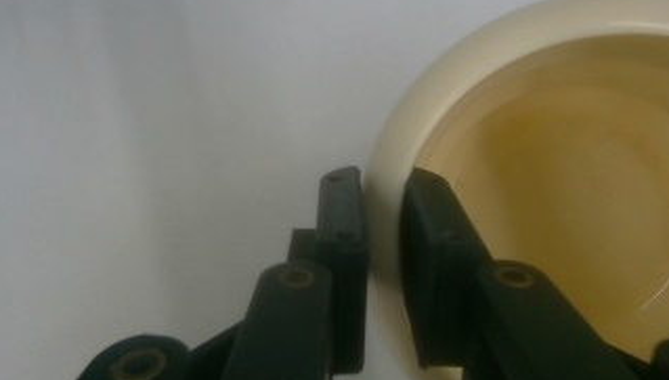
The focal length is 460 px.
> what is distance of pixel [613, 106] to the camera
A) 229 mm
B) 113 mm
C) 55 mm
B
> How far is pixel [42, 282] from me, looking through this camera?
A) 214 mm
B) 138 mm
A
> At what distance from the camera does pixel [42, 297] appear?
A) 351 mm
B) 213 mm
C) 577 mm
B
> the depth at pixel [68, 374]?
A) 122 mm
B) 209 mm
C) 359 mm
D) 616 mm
B
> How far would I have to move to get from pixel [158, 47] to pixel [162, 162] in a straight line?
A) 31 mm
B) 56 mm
B
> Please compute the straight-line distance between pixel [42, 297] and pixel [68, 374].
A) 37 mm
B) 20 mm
A
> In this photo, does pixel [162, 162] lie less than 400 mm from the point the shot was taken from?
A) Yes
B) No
A
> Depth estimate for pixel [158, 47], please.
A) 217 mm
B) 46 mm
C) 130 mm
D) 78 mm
A
